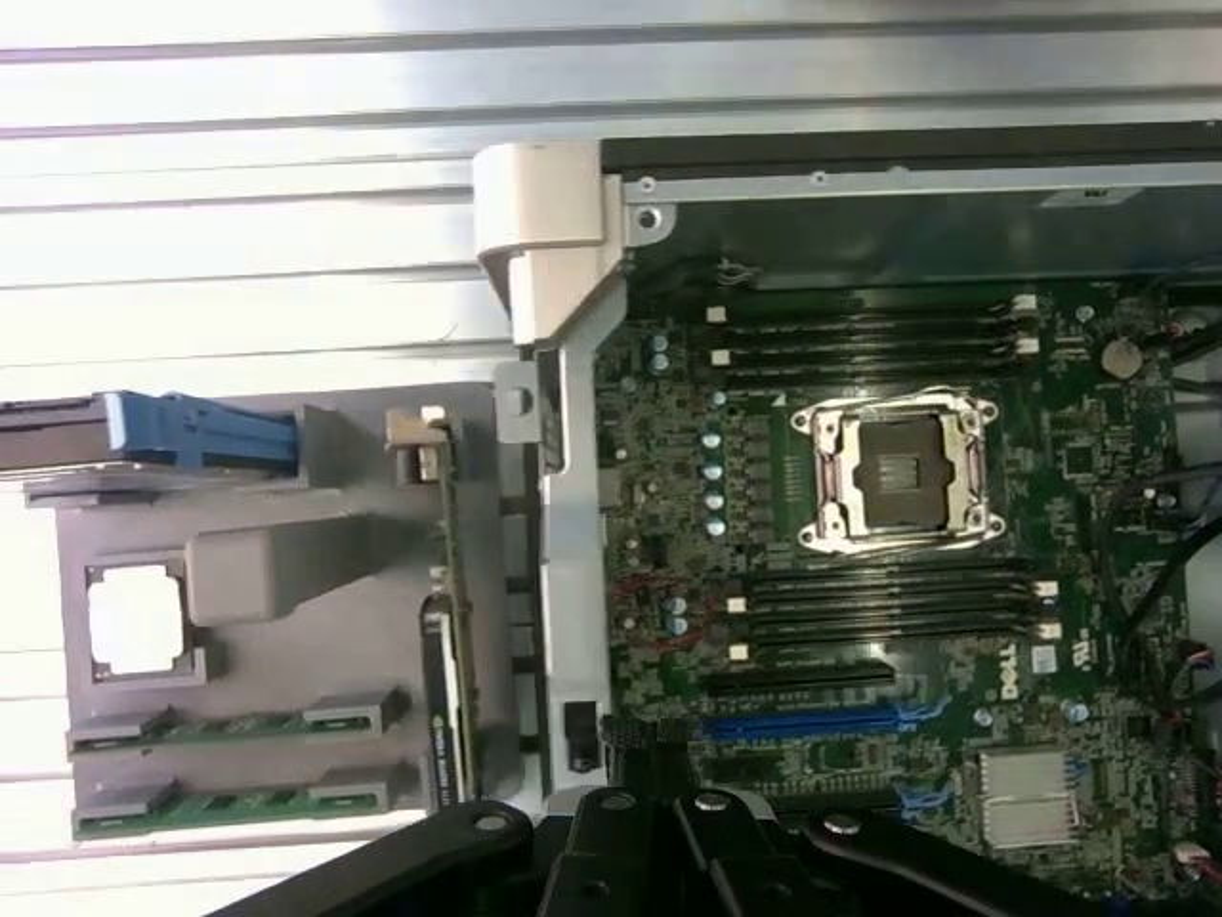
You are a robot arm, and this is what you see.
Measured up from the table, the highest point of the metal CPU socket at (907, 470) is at 2.5 centimeters.
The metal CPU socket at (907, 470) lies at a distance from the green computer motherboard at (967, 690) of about 11.1 centimeters.
